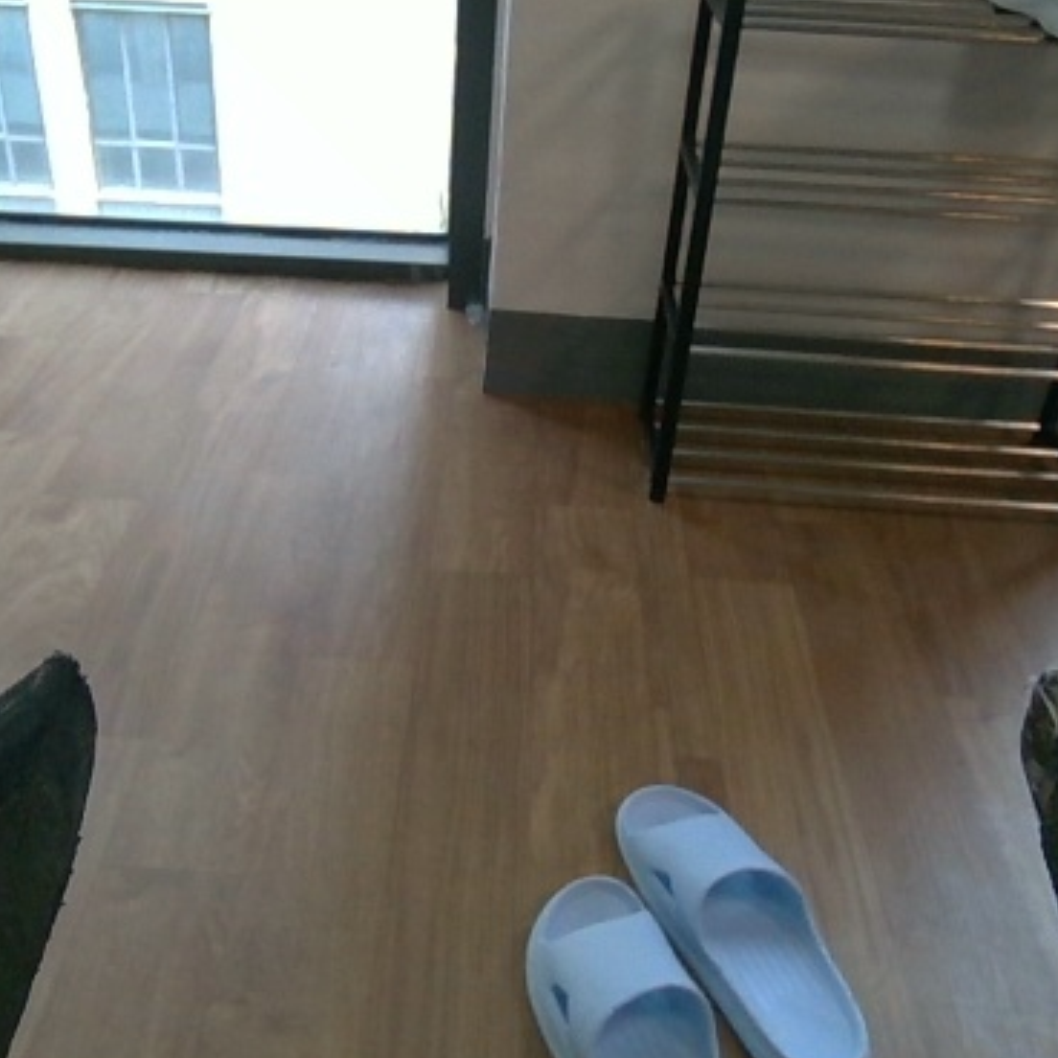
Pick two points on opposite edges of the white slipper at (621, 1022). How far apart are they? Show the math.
Real size ~ 9.0 cm
Edges: (556, 1055), (695, 986)
Size in the image = sqrt((695 - 556)**2 + (1055 - 986)**2) = 155 px
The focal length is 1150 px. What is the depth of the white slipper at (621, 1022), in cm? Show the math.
Distance from the camera = focal length * real size / size in the image = 1150 * 9.0 / 155 = 66.8 cm
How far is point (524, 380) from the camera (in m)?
1.387
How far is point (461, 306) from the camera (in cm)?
155.3
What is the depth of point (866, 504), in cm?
115.4
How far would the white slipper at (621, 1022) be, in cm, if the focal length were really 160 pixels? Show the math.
Distance from the camera = focal length * real size / size in the image = 160 * 9.0 / 155 = 9.3 cm
